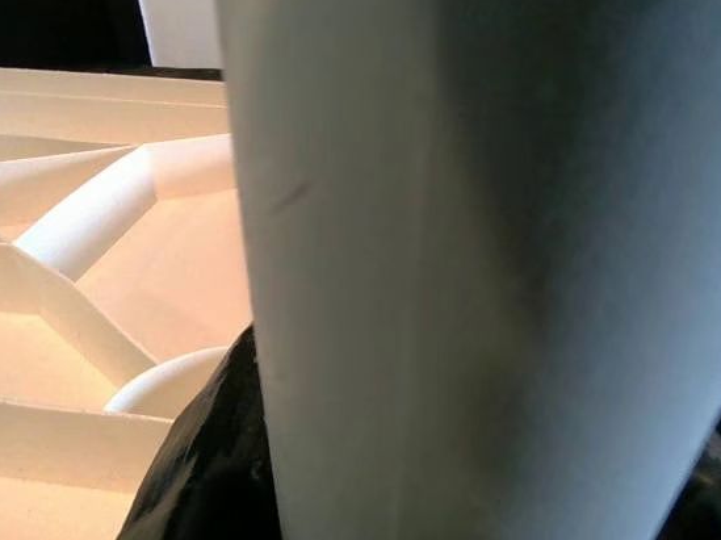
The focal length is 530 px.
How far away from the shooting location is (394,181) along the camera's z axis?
0.046 m

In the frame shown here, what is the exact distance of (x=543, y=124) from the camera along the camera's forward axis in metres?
0.041

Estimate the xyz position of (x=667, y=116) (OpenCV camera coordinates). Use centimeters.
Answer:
(2.4, -1.2, 4.1)

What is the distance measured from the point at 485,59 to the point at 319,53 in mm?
14

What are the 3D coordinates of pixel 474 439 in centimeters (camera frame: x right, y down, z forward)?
(1.1, 1.7, 5.3)

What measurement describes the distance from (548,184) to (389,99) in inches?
0.58

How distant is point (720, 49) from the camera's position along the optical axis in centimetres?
3.9

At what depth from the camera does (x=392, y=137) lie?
0.045 m

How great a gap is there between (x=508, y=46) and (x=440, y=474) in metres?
0.042

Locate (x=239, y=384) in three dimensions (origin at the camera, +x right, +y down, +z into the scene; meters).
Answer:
(-0.015, 0.014, 0.068)

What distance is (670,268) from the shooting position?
46 millimetres

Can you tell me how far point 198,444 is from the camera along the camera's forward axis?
61mm

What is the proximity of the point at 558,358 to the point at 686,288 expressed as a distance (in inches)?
0.52

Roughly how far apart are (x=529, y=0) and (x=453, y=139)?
1.1cm

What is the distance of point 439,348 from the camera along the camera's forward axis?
0.050 m

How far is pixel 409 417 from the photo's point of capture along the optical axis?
54mm

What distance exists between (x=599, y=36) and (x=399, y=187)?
19 millimetres

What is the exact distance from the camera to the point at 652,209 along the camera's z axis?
0.143 ft
